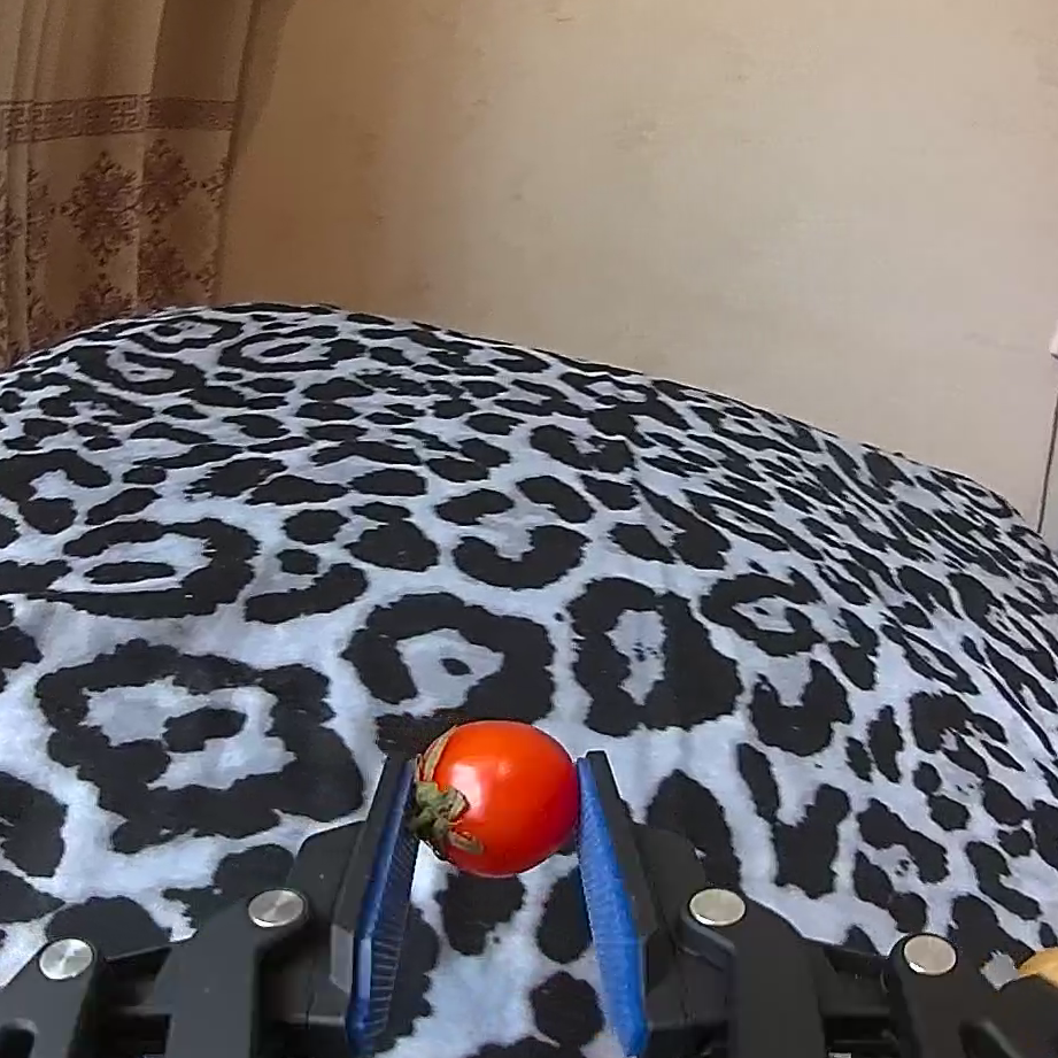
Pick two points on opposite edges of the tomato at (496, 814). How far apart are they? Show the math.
Real size: about 2.7 cm
Opposite edges: (496, 720), (496, 878)
Apparent size = 878 - 720 = 158 px
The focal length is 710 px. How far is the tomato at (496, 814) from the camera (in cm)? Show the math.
Depth = focal length * real size / apparent size = 710 * 2.7 / 158 = 12.1 cm
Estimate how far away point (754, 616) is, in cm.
28.4
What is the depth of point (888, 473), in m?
0.471
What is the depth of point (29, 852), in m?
0.144
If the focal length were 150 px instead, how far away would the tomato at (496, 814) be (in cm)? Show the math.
Depth = focal length * real size / apparent size = 150 * 2.7 / 158 = 2.6 cm
